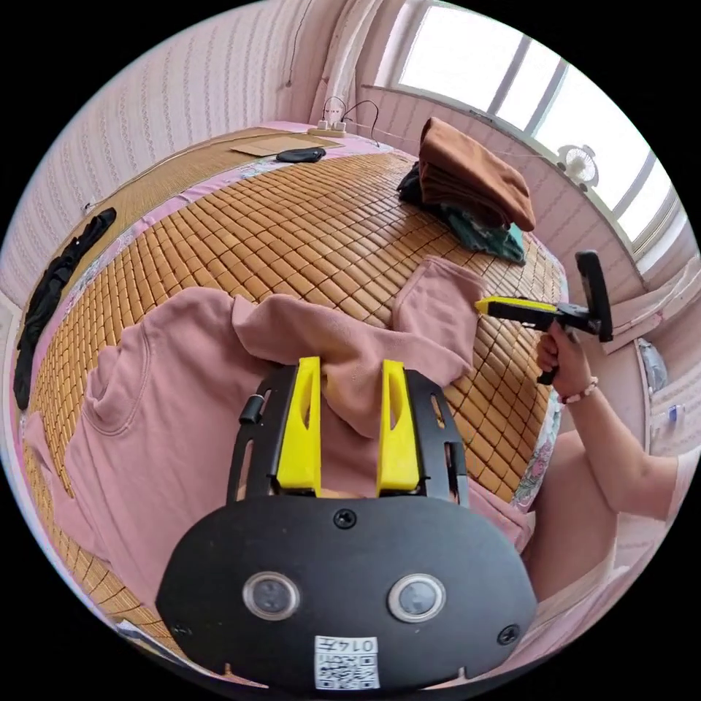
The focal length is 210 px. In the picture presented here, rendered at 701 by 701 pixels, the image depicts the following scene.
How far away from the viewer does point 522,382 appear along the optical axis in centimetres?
24.4

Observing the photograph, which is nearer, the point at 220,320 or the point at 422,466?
the point at 422,466

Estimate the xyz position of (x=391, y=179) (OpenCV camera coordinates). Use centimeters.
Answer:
(10.6, -48.0, 42.7)

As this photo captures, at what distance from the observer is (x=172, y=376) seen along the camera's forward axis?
0.541 feet

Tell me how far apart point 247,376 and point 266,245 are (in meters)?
0.20

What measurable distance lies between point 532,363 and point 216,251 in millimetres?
528

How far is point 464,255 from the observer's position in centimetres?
32.8

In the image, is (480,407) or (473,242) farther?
(473,242)

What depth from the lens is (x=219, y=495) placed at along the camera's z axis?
13.9 centimetres

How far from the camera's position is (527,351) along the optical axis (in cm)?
26.7

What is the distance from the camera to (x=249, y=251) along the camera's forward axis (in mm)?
254

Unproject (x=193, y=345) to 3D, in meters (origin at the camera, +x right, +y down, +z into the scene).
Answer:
(-0.168, -0.014, 0.179)

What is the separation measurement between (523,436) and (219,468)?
359mm

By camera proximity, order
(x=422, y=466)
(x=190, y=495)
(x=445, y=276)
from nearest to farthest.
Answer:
(x=422, y=466) < (x=190, y=495) < (x=445, y=276)

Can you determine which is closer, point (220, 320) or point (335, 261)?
point (220, 320)

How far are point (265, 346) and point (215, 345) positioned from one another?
0.192 feet

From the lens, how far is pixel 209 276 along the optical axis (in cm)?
23.0

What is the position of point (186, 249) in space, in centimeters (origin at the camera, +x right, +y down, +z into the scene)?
(-26.9, -17.6, 24.1)

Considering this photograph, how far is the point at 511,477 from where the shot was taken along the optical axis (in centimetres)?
18.6

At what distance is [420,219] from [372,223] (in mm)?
122

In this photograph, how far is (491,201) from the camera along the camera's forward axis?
249 mm

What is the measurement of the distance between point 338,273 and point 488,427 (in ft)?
0.89

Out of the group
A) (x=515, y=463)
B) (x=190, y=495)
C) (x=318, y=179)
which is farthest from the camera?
(x=318, y=179)
